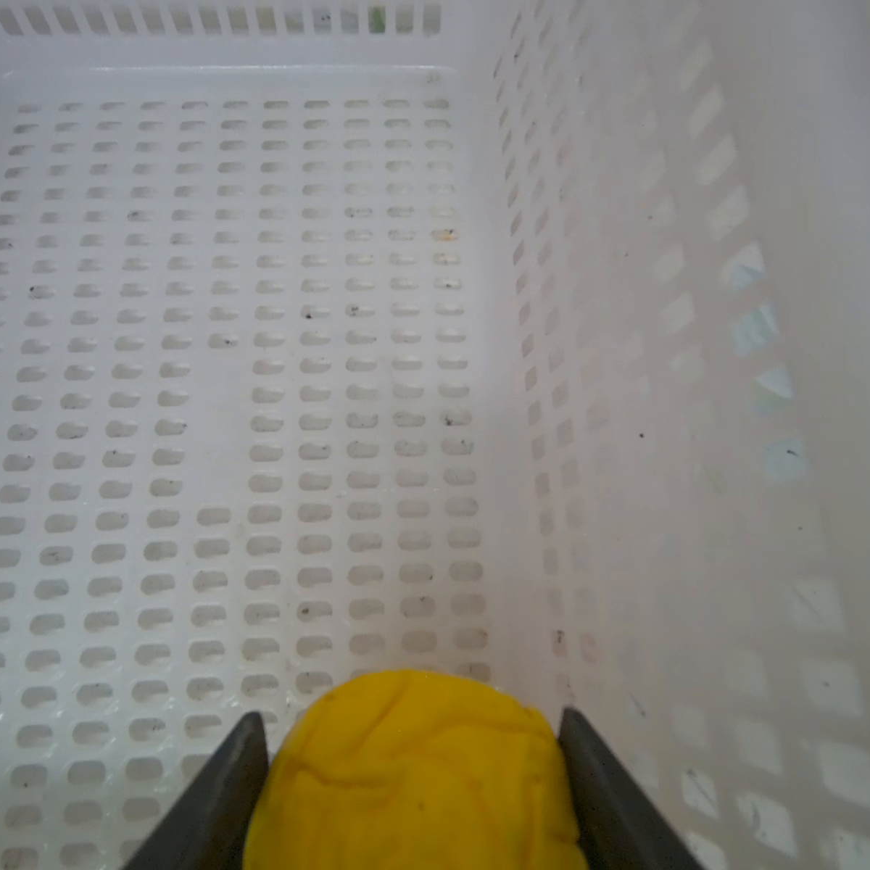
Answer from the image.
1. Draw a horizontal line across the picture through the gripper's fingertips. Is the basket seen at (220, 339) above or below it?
Above
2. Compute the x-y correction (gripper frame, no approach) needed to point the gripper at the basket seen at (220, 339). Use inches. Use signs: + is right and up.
[-2.5, 1.8]
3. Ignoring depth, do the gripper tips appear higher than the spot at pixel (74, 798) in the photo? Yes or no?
Yes
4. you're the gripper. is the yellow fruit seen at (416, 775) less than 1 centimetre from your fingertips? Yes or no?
No
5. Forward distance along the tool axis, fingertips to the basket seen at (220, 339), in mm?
106
